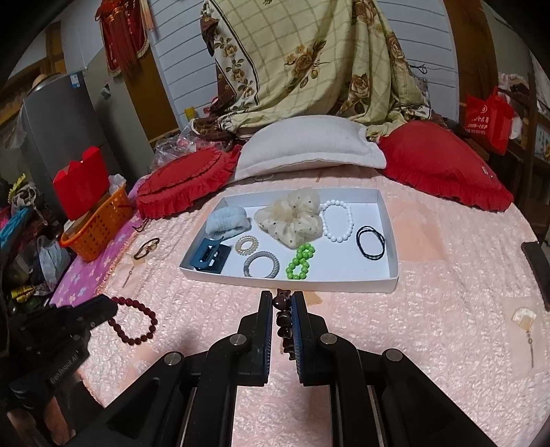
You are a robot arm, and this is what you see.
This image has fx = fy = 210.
Tell me the distance between the camera and the spot at x=253, y=357. A rough figure will do.

about 0.07 meters

For this image, determine the depth of the spot at x=292, y=244. A rough figure will do.

about 0.34 meters

Distance of the spot at x=278, y=184 from the lens? A rough figure will do.

about 0.52 meters

the depth at the spot at x=300, y=346? A rough figure will do.

about 0.08 meters

Is the camera closer to the spot at x=312, y=155 than to the spot at x=296, y=385? True or false?

false

Need depth of the spot at x=325, y=134 from the camera. A rough figure will do.

about 0.45 meters

The spot at x=292, y=244 and the spot at x=300, y=346: distance? A rough figure will do.

about 0.26 meters

